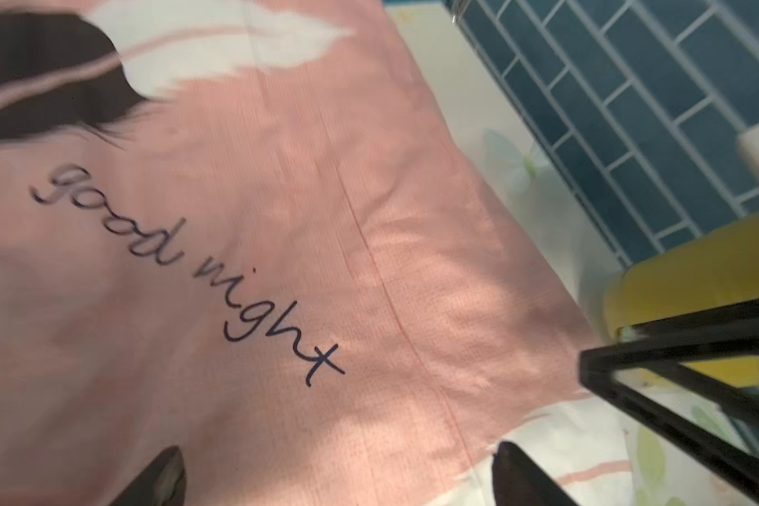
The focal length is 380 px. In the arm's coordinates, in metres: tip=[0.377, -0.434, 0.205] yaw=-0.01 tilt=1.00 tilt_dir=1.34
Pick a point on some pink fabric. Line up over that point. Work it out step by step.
Pink fabric: pixel (70, 363)
Spot straight below the gripper: (285, 443)
Error right in the image: about -0.090 m
Error up in the image: about 0.028 m
Image right, in the arm's axes = (cos(yaw), sin(yaw)) = (cos(-0.01), sin(-0.01)) = (1.000, -0.010)
Image up, in the arm's axes = (-sin(yaw), cos(yaw)) = (0.010, 1.000)
Move = error right * image right + error up * image up = -0.090 * (1.000, -0.010) + 0.028 * (0.010, 1.000) = (-0.090, 0.029) m
Target = tip + move = (0.377, -0.434) + (-0.090, 0.029) = (0.287, -0.405) m
Distance to move = sqrt((-0.090)^2 + 0.029^2) = 0.095 m
Already lined up (within 0.02 m)? 0.095 >= 0.02, so no
